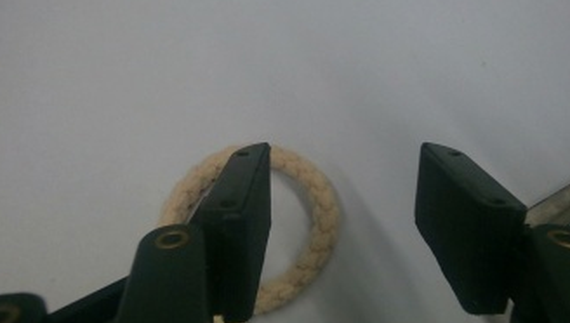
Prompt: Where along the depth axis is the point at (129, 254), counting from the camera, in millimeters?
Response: 125 millimeters

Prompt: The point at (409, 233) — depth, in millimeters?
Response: 123 millimeters

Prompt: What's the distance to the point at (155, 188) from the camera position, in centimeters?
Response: 13.4 centimeters

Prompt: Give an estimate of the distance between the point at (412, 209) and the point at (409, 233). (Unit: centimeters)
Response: 0.8 centimeters

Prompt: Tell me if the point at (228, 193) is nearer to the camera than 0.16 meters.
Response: yes

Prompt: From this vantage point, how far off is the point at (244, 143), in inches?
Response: 5.5 inches

